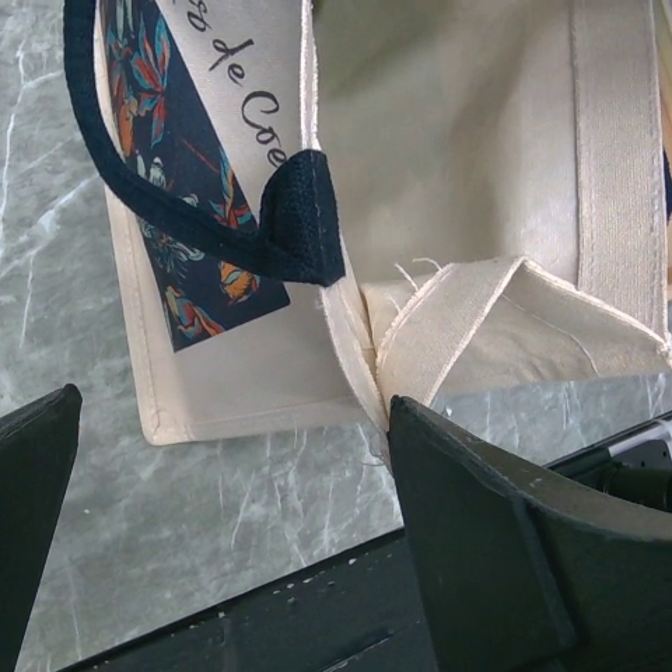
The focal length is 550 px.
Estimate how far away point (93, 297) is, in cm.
35.3
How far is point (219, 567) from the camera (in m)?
0.36
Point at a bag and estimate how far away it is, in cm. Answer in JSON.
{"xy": [472, 311], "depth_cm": 15.6}
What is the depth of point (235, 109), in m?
0.21
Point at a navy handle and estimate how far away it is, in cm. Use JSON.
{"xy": [294, 245], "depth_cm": 14.9}
